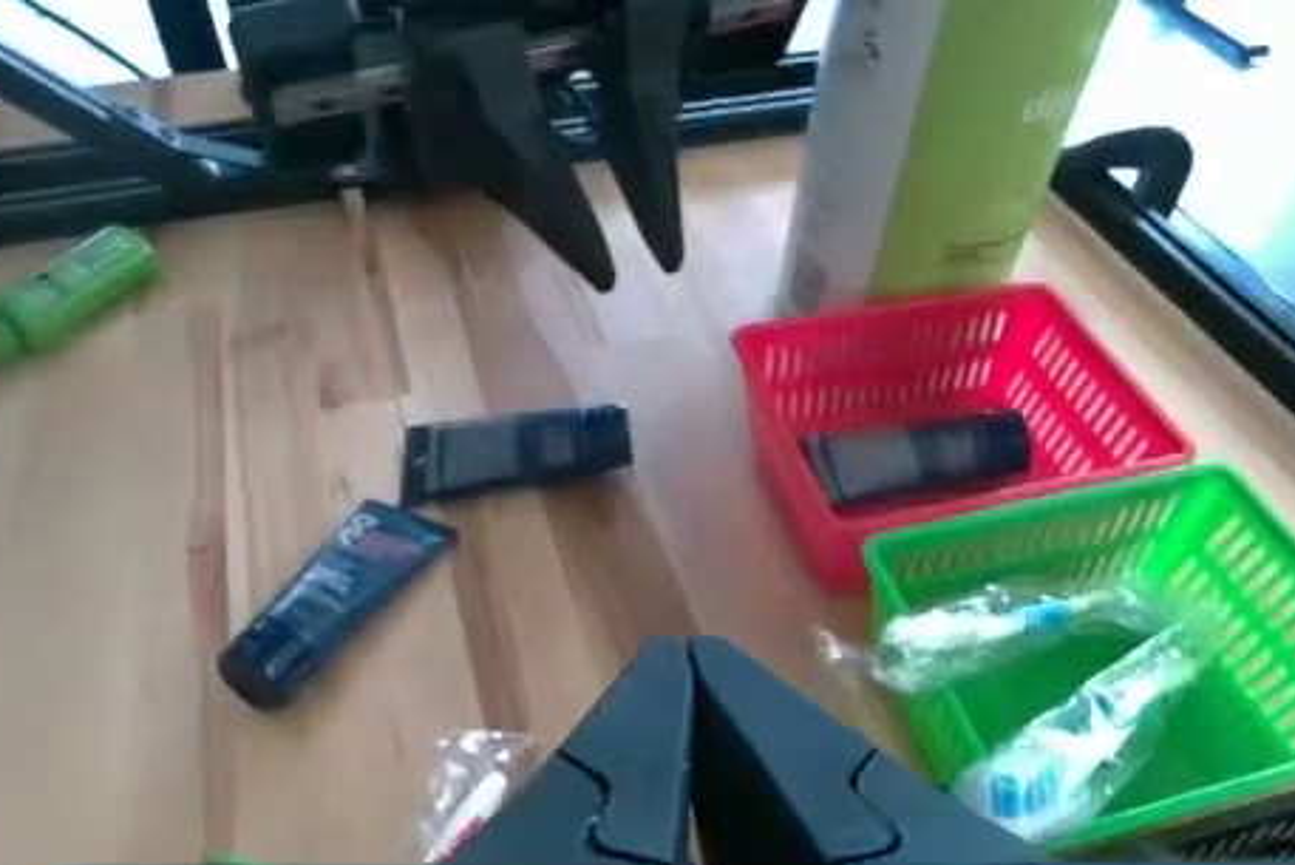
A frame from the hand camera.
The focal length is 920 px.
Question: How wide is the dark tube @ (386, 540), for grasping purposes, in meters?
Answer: 0.030m

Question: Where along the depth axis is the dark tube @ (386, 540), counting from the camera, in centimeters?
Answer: 36.9cm

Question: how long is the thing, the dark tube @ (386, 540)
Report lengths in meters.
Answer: 0.099m

